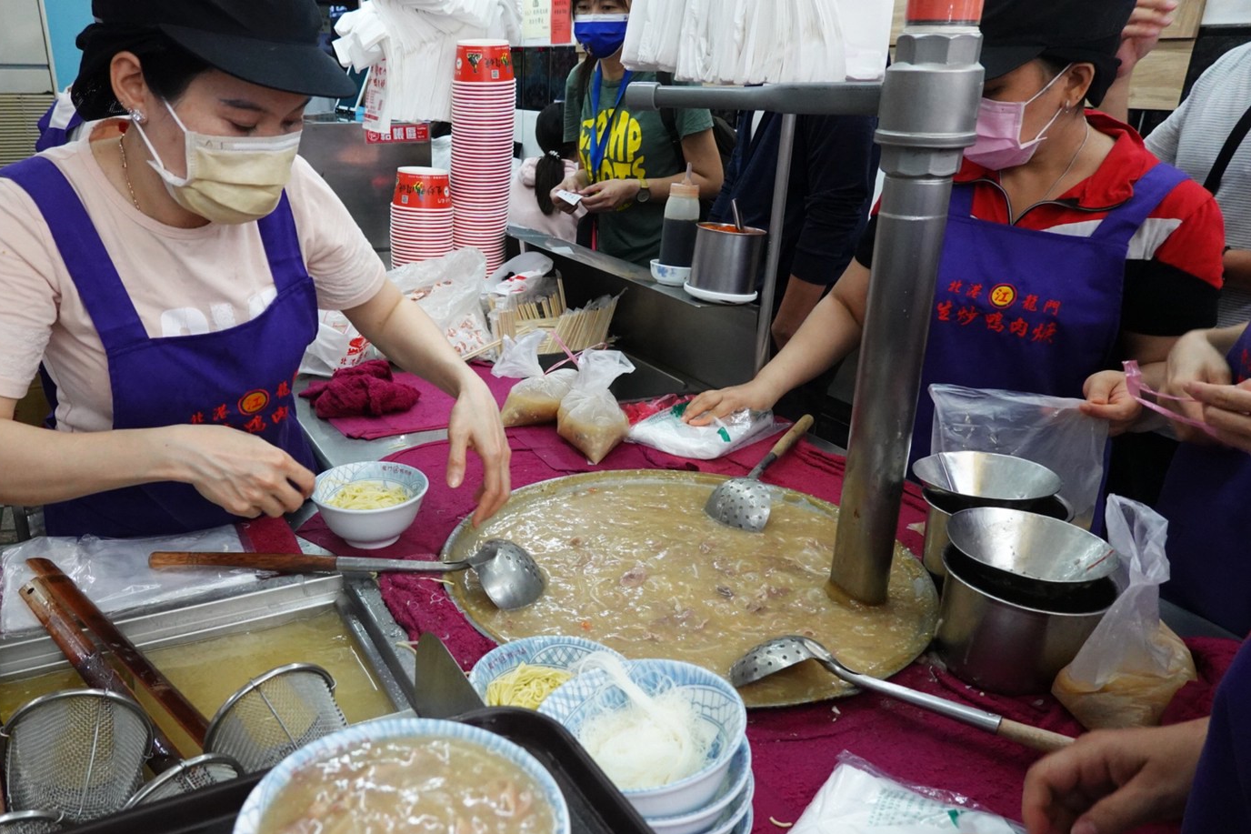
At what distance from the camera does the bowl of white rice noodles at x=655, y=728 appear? 722 mm
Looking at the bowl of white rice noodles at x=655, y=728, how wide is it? 123 mm
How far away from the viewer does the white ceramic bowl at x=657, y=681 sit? 752 mm
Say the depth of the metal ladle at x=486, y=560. 1070 mm
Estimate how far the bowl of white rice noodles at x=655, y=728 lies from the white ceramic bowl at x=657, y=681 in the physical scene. 40 mm
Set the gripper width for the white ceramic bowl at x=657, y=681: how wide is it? 121 mm
